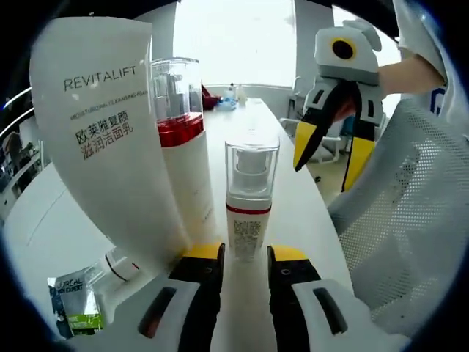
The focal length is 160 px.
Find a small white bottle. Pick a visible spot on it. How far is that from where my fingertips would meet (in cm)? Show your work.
Where the fingertips would meet: at (234, 235), depth ≈ 12.4 cm
Small white bottle: at (251, 150), depth ≈ 7.0 cm
Ahead = object depth - fingertip depth = 7.0 - 12.4 = -5.4 cm
Right of the fingertips ≈ 0.9 cm
Down from the fingertips ≈ -6.2 cm
Distance = √(ahead² + right² + down²) = √((-5.4)² + 0.9² + (-6.2)²) = 8.3 cm
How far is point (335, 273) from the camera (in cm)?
11.6
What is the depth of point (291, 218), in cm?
18.8
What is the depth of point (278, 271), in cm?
6.9
